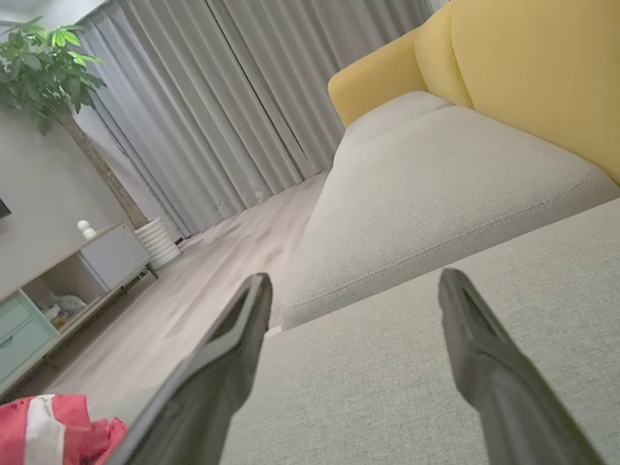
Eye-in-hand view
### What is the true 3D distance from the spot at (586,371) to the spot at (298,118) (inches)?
around 145.8 in

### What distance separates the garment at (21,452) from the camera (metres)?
around 0.396 m

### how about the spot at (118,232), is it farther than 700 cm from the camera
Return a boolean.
false

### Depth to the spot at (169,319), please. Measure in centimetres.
around 216.2 cm

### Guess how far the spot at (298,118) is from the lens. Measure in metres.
around 3.757 m

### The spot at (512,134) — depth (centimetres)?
around 82.4 cm

